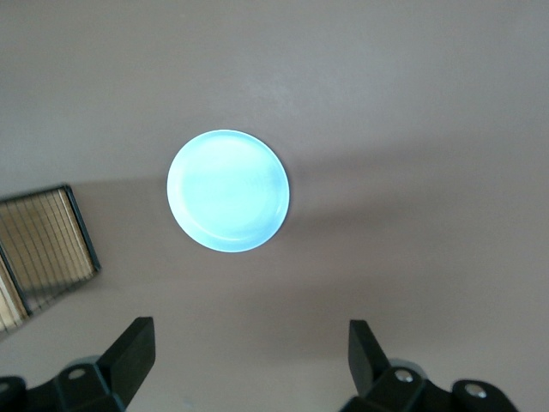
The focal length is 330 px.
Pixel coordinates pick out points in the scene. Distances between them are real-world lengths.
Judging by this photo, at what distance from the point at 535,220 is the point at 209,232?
477 millimetres

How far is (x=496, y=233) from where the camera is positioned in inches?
18.74

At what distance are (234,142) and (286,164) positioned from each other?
0.08m

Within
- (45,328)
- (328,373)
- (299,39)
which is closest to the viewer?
(299,39)

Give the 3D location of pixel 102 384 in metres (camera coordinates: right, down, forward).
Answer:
(-0.056, 0.057, 0.106)

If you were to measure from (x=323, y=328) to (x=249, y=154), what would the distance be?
306 millimetres

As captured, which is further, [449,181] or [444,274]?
[444,274]

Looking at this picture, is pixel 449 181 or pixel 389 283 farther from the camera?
pixel 389 283

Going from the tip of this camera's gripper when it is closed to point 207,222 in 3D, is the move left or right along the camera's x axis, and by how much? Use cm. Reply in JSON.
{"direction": "left", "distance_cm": 9.9}

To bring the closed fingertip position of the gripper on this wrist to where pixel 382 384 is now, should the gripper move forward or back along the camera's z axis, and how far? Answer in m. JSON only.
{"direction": "back", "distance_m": 0.061}

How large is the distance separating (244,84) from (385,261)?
0.33 m

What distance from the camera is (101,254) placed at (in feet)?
1.84

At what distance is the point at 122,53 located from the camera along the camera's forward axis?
18.65 inches

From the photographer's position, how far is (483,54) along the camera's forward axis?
0.42 metres

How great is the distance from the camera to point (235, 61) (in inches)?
18.06

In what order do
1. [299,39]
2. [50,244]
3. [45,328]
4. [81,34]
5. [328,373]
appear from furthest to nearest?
[45,328], [328,373], [50,244], [81,34], [299,39]

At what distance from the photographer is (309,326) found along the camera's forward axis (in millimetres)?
549

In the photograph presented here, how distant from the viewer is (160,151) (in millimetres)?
504

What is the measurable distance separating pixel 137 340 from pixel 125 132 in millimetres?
443

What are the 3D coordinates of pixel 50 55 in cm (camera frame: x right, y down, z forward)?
(-33.5, -22.5, 48.6)

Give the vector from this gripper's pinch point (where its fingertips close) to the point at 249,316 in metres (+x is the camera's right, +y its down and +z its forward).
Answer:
(-0.035, 0.123, 0.394)

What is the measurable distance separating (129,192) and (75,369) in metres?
0.45

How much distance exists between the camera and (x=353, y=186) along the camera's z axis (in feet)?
1.58

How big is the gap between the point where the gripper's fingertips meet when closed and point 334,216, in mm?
351

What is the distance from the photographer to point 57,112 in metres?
0.51

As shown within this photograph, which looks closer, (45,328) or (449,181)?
(449,181)

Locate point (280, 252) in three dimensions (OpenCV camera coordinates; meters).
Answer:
(0.005, 0.071, 0.523)
